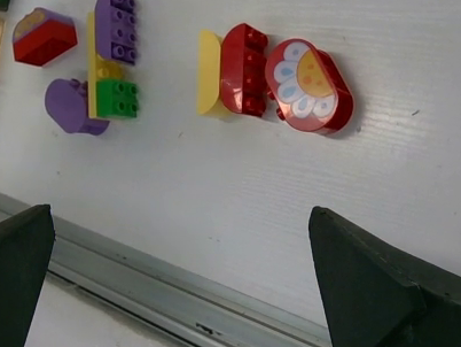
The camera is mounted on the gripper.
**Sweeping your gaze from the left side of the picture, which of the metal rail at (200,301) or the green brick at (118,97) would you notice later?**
The metal rail.

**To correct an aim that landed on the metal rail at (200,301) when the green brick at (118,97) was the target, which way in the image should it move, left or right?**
Left.

